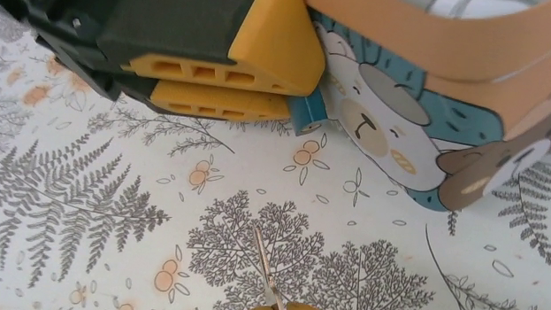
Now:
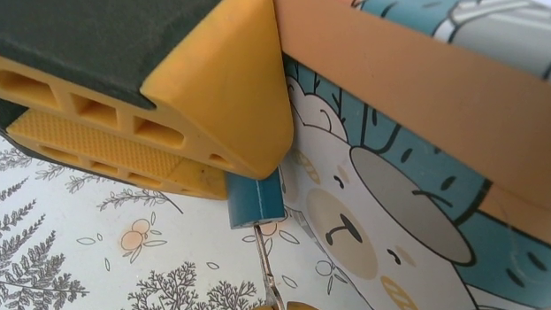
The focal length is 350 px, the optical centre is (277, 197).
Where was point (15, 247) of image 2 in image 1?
[114, 189]
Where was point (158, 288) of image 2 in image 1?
[221, 211]
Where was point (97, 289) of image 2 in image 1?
[176, 215]
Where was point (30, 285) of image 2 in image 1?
[129, 215]
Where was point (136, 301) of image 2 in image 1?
[206, 221]
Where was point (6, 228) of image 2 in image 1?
[105, 176]
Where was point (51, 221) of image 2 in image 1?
[136, 168]
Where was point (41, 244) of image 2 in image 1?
[131, 186]
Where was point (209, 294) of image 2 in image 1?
[259, 212]
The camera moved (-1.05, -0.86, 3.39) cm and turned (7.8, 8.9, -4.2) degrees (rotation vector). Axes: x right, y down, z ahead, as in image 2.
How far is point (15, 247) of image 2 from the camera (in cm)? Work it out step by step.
In image 1: (114, 189)
Lens distortion: small
Without the rotation = (114, 189) rotated by (-7.8, -8.9, 4.2) degrees = (41, 223)
Disparity in x = 41 - 15 = 26 px
Pixels from centre = 41 - 277 = -236 px
Depth = (focal length * move right - pixels from centre * move ahead) / disparity = (350 * (-1.05) - (-236) * 3.39) / 26 = (-367.5 - (-800.04)) / 26 = 432.54 / 26 = 16.6 cm
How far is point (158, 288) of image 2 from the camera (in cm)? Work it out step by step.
In image 1: (221, 211)
Lens distortion: small
Without the rotation = (221, 211) rotated by (-7.8, -8.9, 4.2) degrees = (159, 254)
Disparity in y = 254 - 288 = -34 px
Pixels from centre = 254 - 197 = 57 px
Depth = (focal length * move down - pixels from centre * move ahead) / disparity = (350 * (-0.86) - 57 * 3.39) / (-34) = (-301 - 193.23) / (-34) = -494.23 / (-34) = 14.5 cm
